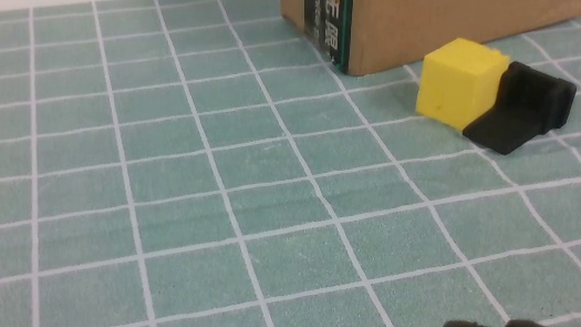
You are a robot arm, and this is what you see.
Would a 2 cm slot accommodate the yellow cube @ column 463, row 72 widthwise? No.
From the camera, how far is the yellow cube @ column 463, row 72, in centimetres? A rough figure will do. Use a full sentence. Looking through the camera, the yellow cube @ column 463, row 72 is about 38 cm away.
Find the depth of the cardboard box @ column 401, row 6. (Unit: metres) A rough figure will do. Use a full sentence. Measured from the camera, the cardboard box @ column 401, row 6 is 0.44 m away.
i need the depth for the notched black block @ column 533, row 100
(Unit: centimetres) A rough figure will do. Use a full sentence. The notched black block @ column 533, row 100 sits 38 cm from the camera.
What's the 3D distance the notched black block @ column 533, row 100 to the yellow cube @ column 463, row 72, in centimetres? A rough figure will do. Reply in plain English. Straight-line distance, the notched black block @ column 533, row 100 to the yellow cube @ column 463, row 72: 4 cm.
